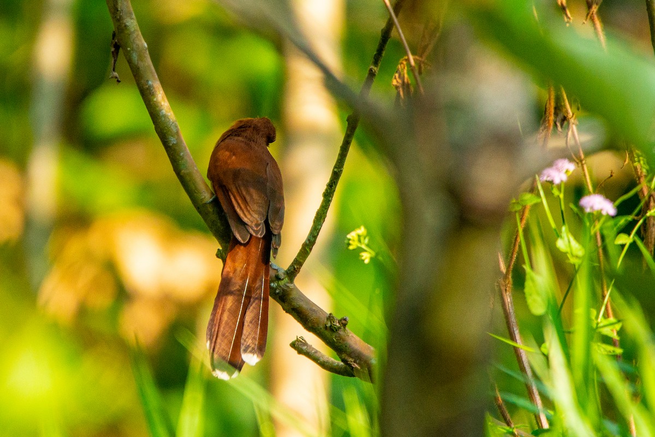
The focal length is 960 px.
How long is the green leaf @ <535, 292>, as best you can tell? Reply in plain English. Maybe 0.2 feet.
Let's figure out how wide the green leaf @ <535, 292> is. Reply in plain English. Something like 0.1 feet.
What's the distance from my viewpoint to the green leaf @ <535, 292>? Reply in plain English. Maybe 4.1 feet.
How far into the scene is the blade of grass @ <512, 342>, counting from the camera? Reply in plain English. I'd say 4.2 feet.
